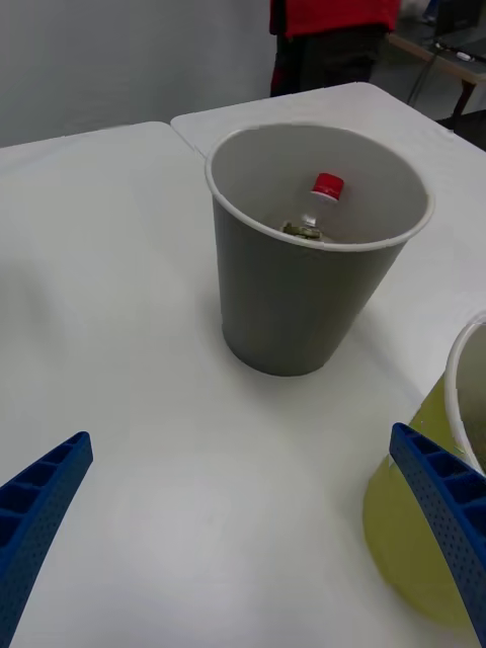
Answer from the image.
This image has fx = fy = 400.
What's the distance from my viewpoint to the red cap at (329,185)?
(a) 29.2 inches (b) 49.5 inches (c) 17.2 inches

c

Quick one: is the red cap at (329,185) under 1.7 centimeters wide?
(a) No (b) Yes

a

